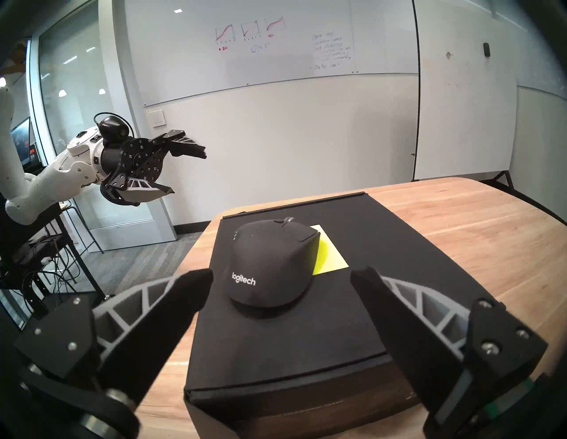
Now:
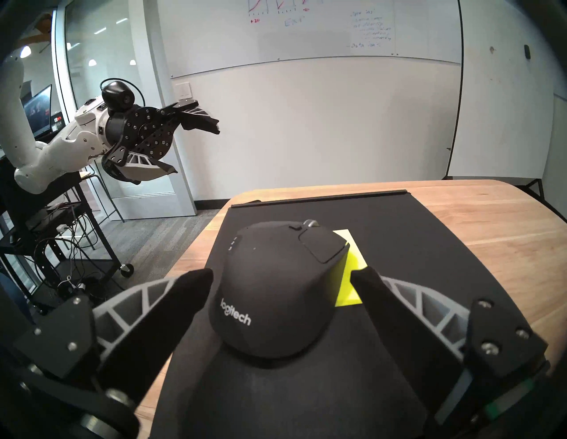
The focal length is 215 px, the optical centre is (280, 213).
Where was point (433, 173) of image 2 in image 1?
[398, 178]
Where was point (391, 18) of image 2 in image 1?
[350, 37]
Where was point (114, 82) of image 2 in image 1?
[109, 117]
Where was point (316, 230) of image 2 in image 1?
[294, 223]
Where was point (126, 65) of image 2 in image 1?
[96, 94]
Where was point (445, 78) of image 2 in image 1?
[403, 89]
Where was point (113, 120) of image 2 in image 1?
[108, 150]
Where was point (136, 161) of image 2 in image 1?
[136, 185]
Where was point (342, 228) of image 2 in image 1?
[315, 224]
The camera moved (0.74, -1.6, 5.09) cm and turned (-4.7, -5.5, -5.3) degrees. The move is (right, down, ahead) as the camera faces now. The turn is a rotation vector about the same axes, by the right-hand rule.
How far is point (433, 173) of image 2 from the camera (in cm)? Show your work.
Match in image 1: (398, 178)
Lens distortion: too large to triangulate
Depth by eye ~ 181.3 cm
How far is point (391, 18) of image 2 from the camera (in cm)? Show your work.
Match in image 1: (350, 37)
Lens distortion: too large to triangulate
Depth by eye ~ 125.9 cm
